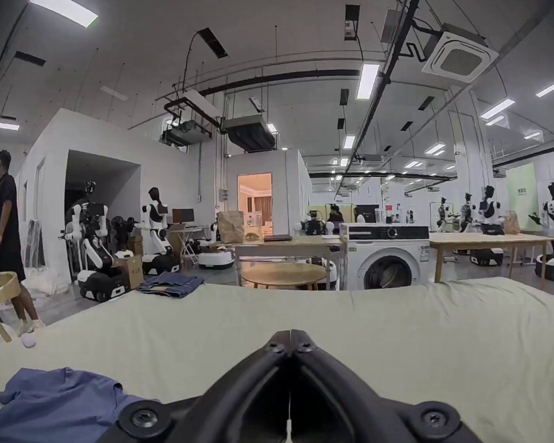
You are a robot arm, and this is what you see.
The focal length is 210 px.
**Question:** the spot at pixel (133, 222) or the spot at pixel (368, 236) nearer to camera
**Answer:** spot at pixel (368, 236)

**Question:** the spot at pixel (146, 258) or the spot at pixel (420, 360) nearer to camera
**Answer:** spot at pixel (420, 360)

**Question:** the spot at pixel (105, 230) or the spot at pixel (340, 79) nearer to camera
**Answer:** spot at pixel (105, 230)

**Question:** What distance is the spot at pixel (147, 89) from the camera at? Give it in centimetres. Digits only.
**Answer:** 501

**Question:** Please determine how far apart the spot at pixel (340, 79) and the spot at pixel (368, 236) are. Give it in centimetres. Digits only.
**Answer:** 630

